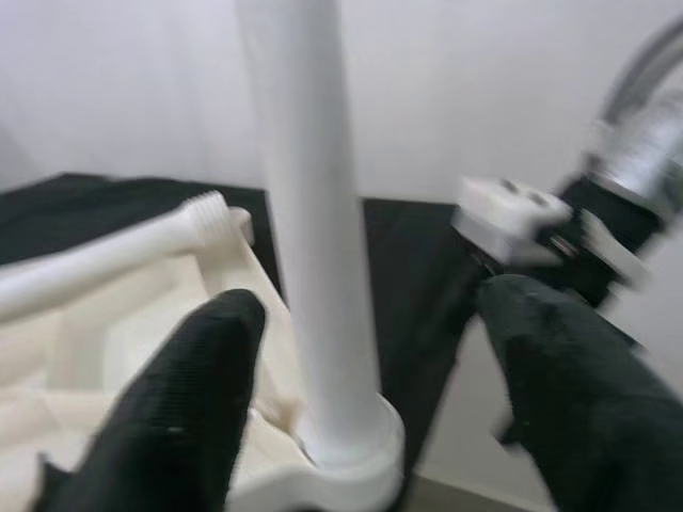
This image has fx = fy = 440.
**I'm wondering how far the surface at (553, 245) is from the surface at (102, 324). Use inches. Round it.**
13 inches

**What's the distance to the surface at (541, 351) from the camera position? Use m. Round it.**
0.07 meters

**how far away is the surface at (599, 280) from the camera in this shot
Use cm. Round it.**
23 centimeters

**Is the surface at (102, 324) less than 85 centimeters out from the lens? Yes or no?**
Yes

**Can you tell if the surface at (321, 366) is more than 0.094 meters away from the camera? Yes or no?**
Yes

